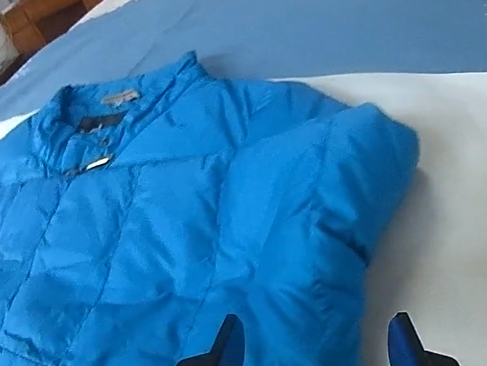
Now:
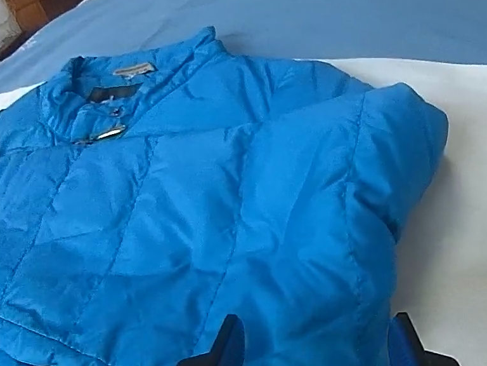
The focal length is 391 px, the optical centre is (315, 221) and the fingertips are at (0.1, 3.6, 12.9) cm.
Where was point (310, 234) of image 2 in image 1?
[281, 262]
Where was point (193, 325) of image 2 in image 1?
[173, 350]
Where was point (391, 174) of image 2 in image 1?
[356, 199]
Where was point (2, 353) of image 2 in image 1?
out of view
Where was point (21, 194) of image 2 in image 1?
[16, 225]
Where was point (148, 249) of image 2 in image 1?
[134, 278]
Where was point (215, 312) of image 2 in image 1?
[194, 336]
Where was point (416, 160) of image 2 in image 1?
[383, 182]
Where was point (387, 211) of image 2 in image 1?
[353, 237]
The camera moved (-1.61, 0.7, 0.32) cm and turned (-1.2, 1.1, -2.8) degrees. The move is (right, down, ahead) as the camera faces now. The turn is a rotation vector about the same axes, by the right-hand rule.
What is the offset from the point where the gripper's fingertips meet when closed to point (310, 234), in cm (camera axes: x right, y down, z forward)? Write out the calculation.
Match in image 1: (281, 262)
Lens distortion: small
With the camera's turn undone = (281, 262) rotated by (1.2, -1.1, 2.8) degrees = (272, 252)
Parallax in x = 272 - 310 = -38 px
Pixels from centre = 272 - 315 = -43 px
Depth = (focal length * move right - pixels from centre * move ahead) / parallax = (391 * (-1.61) - (-43) * 0.32) / (-38) = (-629.51 - (-13.76)) / (-38) = -615.75 / (-38) = 16.2 cm
Right of the camera = (x - centre x) * depth / focal length = (310 - 315) * 16.2 / 391 = -0.2 cm
Down from the camera = (y - centre y) * depth / focal length = (234 - 221) * 16.2 / 391 = 0.5 cm
From the fingertips = (right, down, depth) - fingertips = (-0.2, 0.5, 16.2) - (0.1, 3.6, 12.9) = (-0.3, -3.1, 3.3) cm
Between the fingers? no
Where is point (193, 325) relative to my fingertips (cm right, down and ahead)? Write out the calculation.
Match in image 1: (173, 350)
Lens distortion: too large to triangulate
Depth by eye ~ 15.4 cm
Right of the camera ~ -5.1 cm
Down from the camera ~ 4.3 cm
From the fingertips = (right, down, depth) - fingertips = (-5.1, 4.3, 15.4) - (0.1, 3.6, 12.9) = (-5.2, 0.7, 2.5) cm
Between the fingers? no
